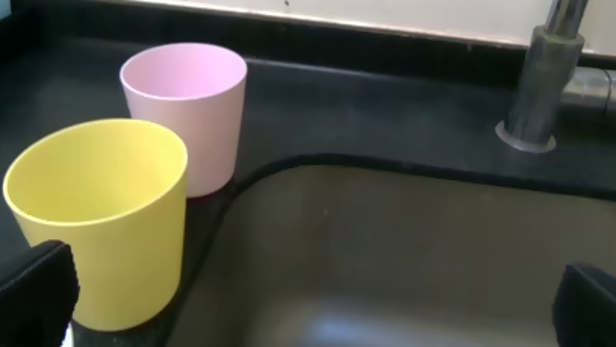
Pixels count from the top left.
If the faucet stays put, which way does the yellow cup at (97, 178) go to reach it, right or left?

right

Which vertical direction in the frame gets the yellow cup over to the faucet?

up

